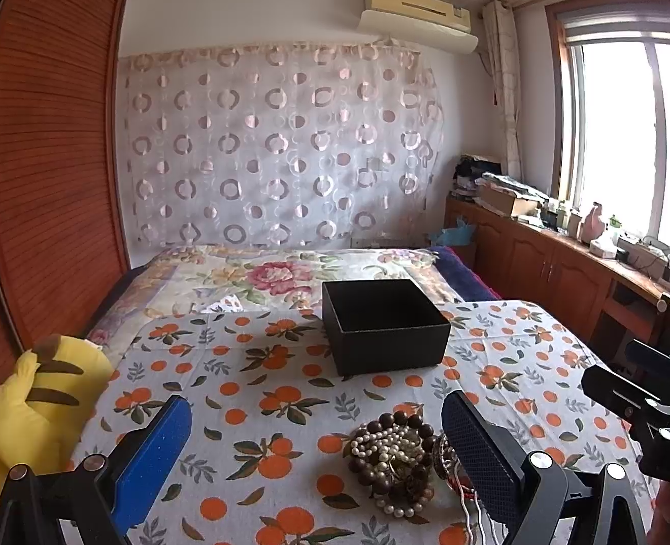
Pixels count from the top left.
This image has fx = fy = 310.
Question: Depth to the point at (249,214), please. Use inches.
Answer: approx. 82.8 in

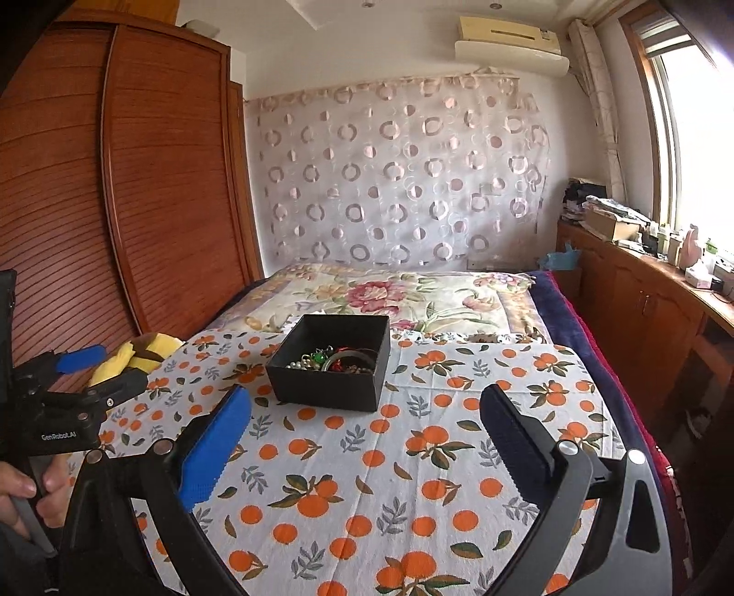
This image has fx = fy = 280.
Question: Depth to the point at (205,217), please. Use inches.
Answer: approx. 42.5 in

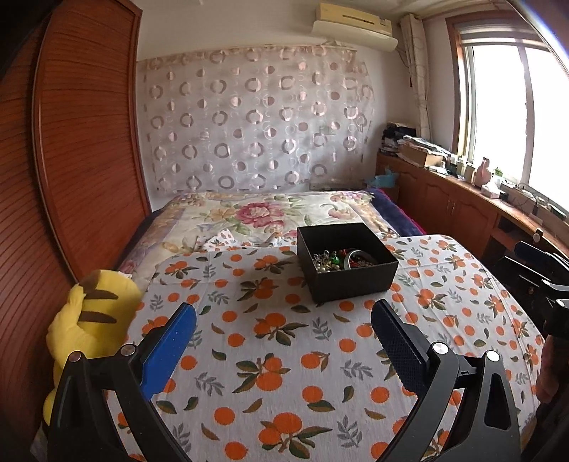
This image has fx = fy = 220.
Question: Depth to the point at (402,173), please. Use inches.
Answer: approx. 68.5 in

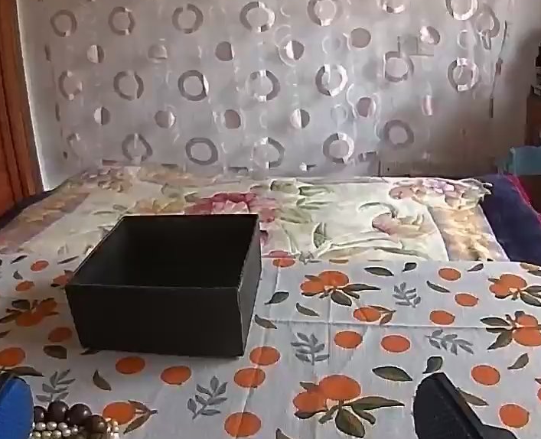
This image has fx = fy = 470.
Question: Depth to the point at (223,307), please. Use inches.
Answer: approx. 11.9 in

